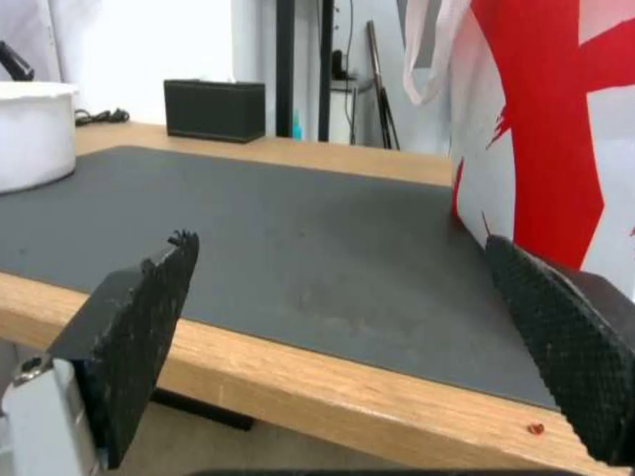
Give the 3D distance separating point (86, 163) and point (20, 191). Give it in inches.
5
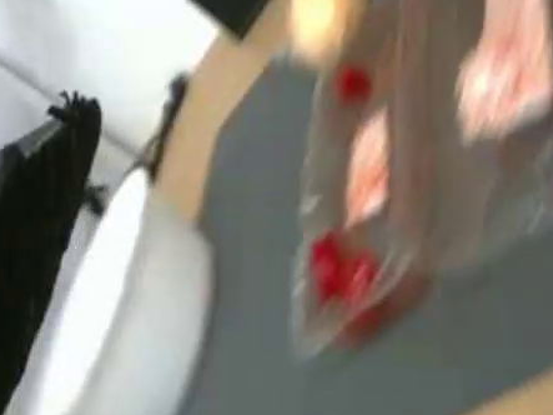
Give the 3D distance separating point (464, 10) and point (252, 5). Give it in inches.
18
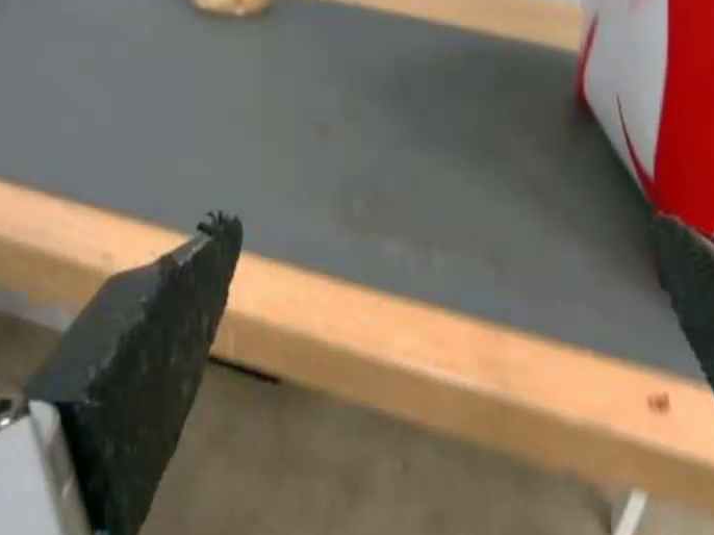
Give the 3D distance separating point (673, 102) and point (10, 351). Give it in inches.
61
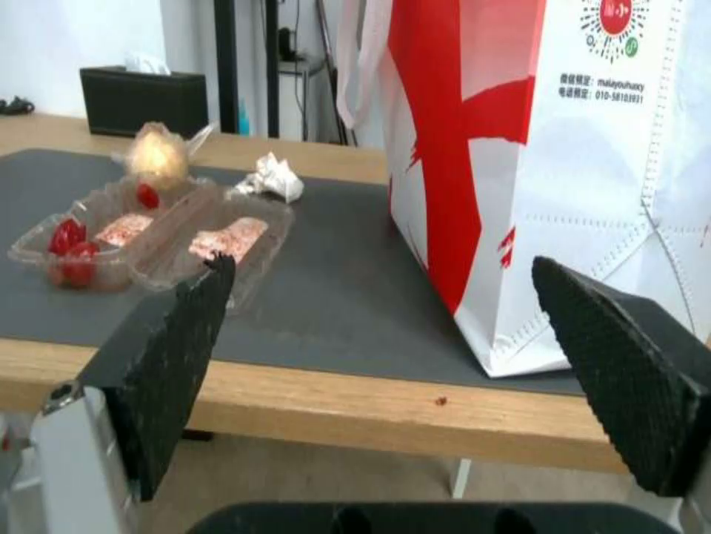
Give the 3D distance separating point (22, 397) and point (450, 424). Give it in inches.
13
